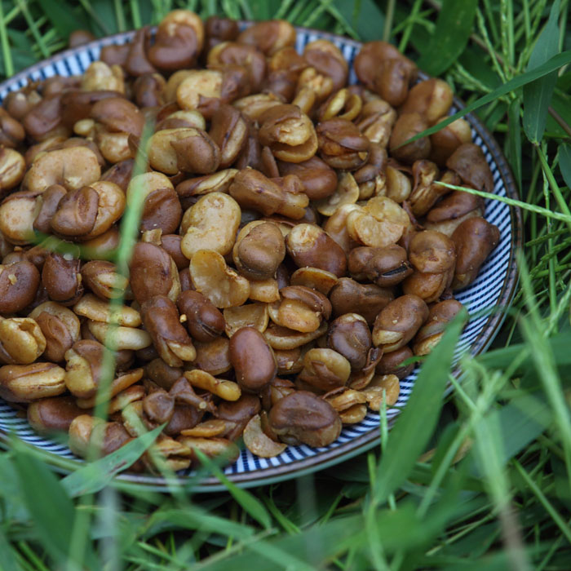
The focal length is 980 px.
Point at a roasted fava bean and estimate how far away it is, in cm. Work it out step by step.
Position in the image: (266, 194)
Opposite edges: (232, 183), (303, 208)
Span in the image = √((303 - 232)² + (208 - 183)²) = 75 px
Actual span ≈ 2.3 cm
Distance from the camera = focal length × actual span / span in the image = 980 × 2.3 / 75 = 30.1 cm
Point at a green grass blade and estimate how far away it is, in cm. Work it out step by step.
Position in the image: (418, 409)
Opposite edges: (378, 502), (463, 312)
Span in the image = √((463 - 378)² + (502 - 312)²) = 208 px
Actual span ≈ 5.2 cm
Distance from the camera = focal length × actual span / span in the image = 980 × 5.2 / 208 = 24.5 cm
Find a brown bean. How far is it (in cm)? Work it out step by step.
Position in the image: (305, 420)
Opposite edges: (270, 412), (340, 428)
Span in the image = √((340 - 270)² + (428 - 412)²) = 72 px
Actual span ≈ 2.0 cm
Distance from the camera = focal length × actual span / span in the image = 980 × 2.0 / 72 = 27.2 cm
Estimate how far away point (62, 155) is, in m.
0.311
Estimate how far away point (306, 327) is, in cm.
28.4
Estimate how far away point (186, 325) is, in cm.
28.1
